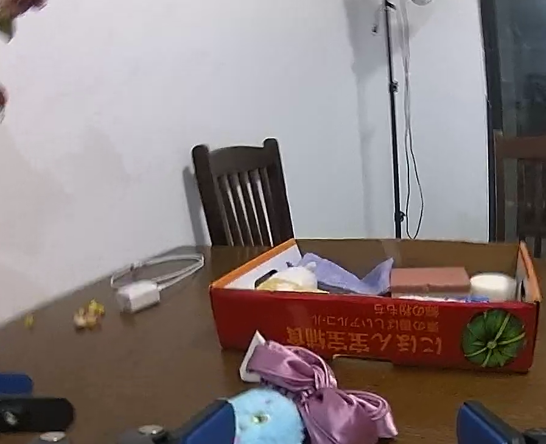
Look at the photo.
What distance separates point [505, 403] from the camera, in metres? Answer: Around 0.304 metres.
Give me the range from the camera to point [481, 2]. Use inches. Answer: I'd estimate 69.2 inches.
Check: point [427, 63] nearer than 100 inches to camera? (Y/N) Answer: Y
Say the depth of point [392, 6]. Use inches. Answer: 70.7 inches from the camera.
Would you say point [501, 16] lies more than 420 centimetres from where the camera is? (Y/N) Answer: N
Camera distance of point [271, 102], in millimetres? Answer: I'd estimate 1451 millimetres.
